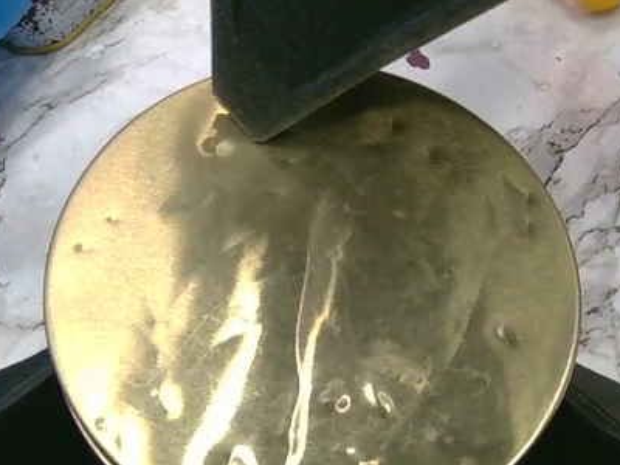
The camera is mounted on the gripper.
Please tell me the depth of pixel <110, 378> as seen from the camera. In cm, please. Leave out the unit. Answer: 8.3
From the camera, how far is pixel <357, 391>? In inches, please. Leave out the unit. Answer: 3.3
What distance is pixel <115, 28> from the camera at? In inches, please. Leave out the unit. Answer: 8.2
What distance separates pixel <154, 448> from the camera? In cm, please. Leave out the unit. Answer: 7.9
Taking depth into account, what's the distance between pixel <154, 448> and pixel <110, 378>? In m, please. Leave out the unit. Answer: 0.012
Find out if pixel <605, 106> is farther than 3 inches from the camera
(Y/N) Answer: Y.
